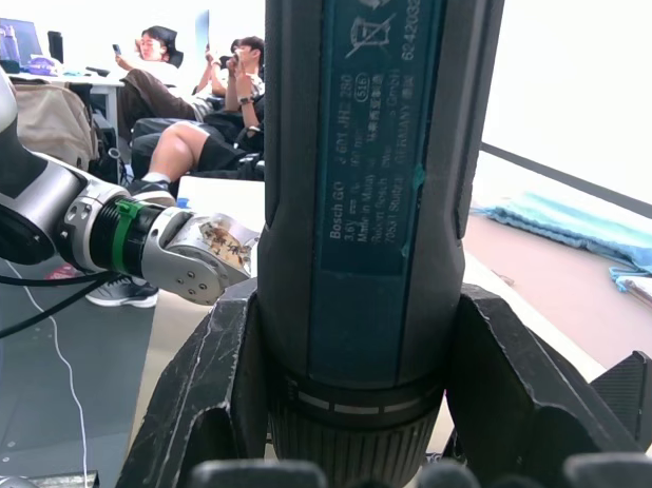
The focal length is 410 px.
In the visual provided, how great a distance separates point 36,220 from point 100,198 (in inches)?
1.64

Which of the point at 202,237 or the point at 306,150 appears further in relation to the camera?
the point at 202,237

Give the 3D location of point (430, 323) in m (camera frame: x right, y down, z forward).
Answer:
(0.018, 0.013, 0.070)

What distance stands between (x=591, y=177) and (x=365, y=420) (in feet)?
3.600

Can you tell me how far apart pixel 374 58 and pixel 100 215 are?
28.0 centimetres

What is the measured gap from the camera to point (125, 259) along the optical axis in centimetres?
28.3

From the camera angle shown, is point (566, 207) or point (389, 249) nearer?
point (389, 249)

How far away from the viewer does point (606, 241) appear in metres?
0.630

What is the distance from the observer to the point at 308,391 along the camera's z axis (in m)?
0.074

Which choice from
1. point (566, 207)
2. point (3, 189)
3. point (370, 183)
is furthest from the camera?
point (566, 207)

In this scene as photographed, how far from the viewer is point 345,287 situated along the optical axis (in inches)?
2.57

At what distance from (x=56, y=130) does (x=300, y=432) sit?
1329 millimetres

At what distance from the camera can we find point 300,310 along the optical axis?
69mm

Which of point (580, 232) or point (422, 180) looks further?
point (580, 232)

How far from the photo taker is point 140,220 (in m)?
0.281

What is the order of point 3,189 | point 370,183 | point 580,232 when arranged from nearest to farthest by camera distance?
point 370,183
point 3,189
point 580,232

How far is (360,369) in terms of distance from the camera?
7.0cm

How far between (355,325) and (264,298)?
17mm

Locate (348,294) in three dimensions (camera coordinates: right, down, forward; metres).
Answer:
(0.004, 0.008, 0.066)

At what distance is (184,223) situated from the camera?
0.949ft

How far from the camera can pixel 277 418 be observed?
8.3cm

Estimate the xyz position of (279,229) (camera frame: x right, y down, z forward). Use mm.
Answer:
(-7, -2, 66)
